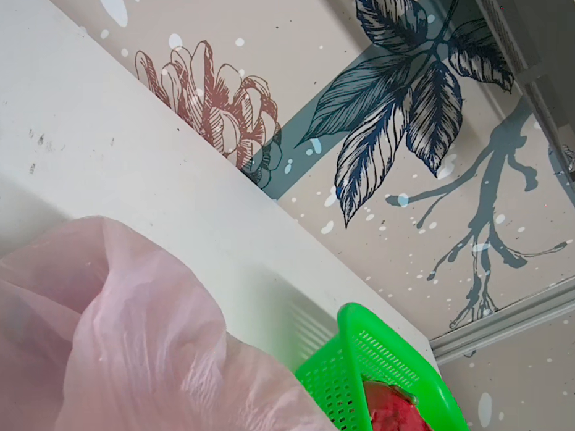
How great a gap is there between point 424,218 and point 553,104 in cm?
33.2

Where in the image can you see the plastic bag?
[129, 355]

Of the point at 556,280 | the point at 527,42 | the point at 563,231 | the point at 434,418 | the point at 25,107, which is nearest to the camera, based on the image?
the point at 25,107

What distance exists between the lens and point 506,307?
0.975 meters

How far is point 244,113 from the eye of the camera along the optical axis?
2.047 ft

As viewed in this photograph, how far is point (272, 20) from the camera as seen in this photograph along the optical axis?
0.559 metres

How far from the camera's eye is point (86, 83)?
449 mm

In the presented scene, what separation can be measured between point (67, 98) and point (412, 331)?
0.795 metres

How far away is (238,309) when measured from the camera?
0.456 m

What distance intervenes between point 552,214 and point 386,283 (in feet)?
0.974

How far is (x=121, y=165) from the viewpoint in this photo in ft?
1.384

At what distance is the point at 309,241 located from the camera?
732 millimetres

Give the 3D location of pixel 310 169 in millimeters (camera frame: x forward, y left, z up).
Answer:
(702, -30, 67)

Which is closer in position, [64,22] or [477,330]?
[64,22]

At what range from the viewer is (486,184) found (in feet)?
2.531

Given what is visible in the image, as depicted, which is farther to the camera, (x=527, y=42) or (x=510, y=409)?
(x=510, y=409)

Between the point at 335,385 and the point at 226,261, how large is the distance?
181mm

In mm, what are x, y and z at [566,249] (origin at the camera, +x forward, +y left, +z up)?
(881, -512, -66)
